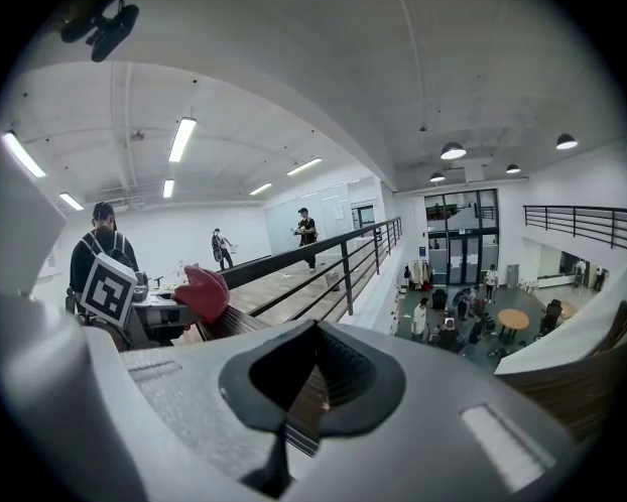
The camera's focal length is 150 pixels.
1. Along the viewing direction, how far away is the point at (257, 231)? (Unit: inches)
267.1 in.
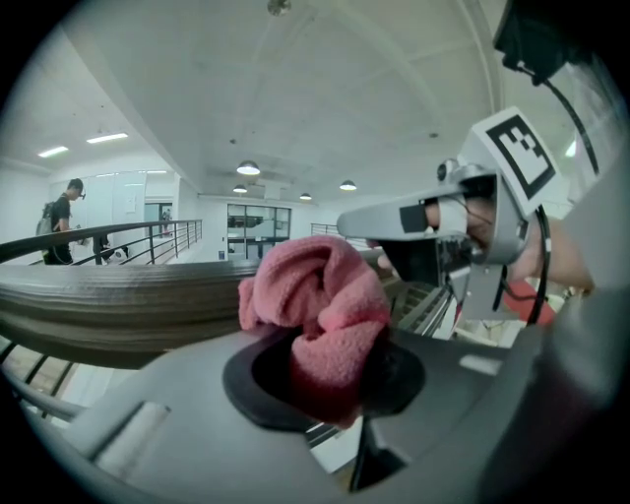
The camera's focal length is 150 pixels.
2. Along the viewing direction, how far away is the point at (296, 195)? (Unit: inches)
311.5 in.
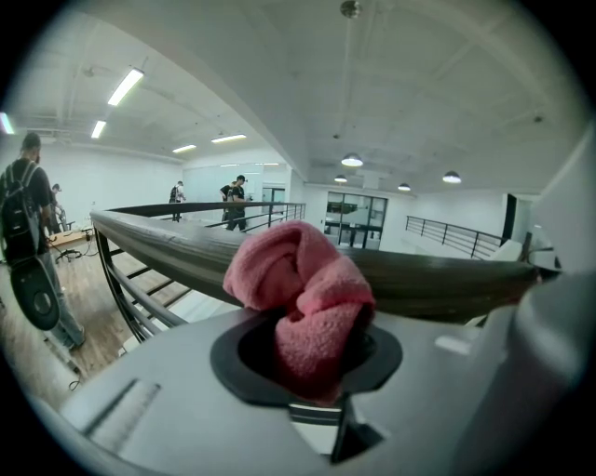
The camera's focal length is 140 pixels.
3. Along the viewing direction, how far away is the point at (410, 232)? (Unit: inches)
245.7 in.
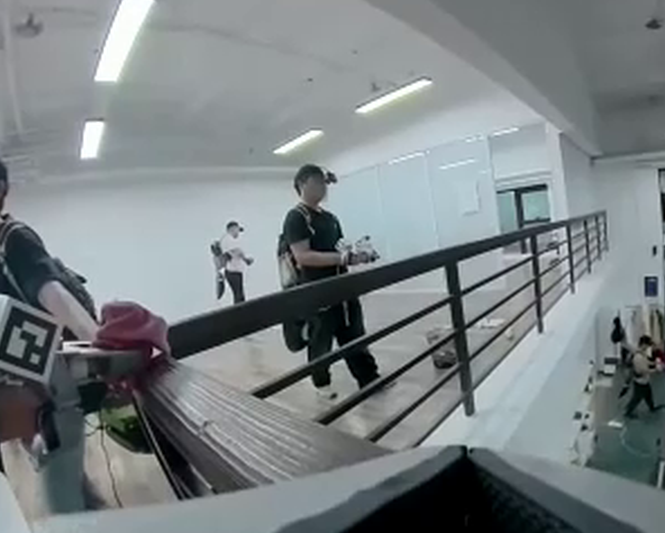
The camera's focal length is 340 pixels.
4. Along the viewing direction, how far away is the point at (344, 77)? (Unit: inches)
196.5 in.
